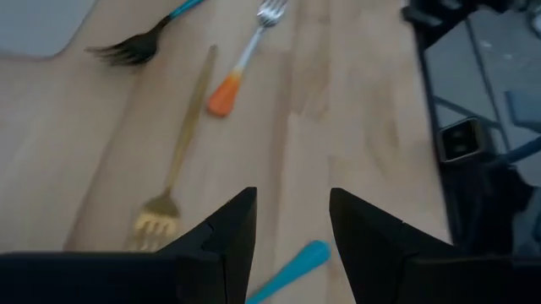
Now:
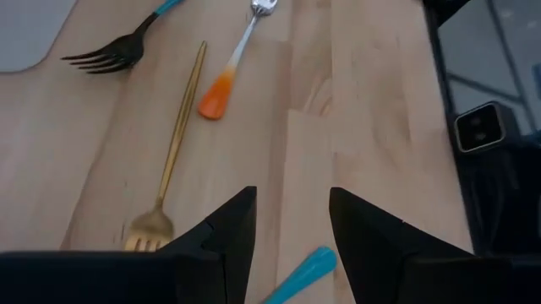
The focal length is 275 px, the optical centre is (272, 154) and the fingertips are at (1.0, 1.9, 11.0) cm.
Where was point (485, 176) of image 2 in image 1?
[464, 185]
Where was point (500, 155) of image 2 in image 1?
[477, 168]
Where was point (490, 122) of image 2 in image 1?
[469, 136]
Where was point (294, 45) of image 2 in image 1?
[296, 54]
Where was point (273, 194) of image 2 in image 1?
[273, 192]
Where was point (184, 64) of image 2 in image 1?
[194, 64]
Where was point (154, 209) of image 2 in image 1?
[162, 195]
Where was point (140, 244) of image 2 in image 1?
[148, 226]
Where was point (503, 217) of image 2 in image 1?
[479, 222]
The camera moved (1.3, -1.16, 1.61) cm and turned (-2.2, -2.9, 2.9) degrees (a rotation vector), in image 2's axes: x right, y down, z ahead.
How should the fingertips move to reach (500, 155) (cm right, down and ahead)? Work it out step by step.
Match in image 1: (477, 168)
Lens distortion: small, but the parallax is too slight for a reliable depth
Depth by eye ~ 26.5 cm
Right of the camera ~ 22.3 cm
Down from the camera ~ 0.1 cm
Offset = (right, down, depth) - fingertips = (22.3, 0.1, 26.5) - (1.0, 1.9, 11.0) = (21.3, -1.8, 15.5) cm
Between the fingers? no
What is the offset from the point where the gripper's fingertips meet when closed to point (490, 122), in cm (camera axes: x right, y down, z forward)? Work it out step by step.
Match in image 1: (469, 136)
Lens distortion: small
With the camera's turn undone = (469, 136) rotated by (2.2, 2.9, -2.9) degrees = (490, 114)
Parallax in y = 114 - 122 = -8 px, too small to triangulate
Depth by eye ~ 27.0 cm
Right of the camera ~ 21.8 cm
Down from the camera ~ -3.2 cm
Offset = (right, down, depth) - fingertips = (21.8, -3.2, 27.0) - (1.0, 1.9, 11.0) = (20.8, -5.1, 16.0) cm
Between the fingers? no
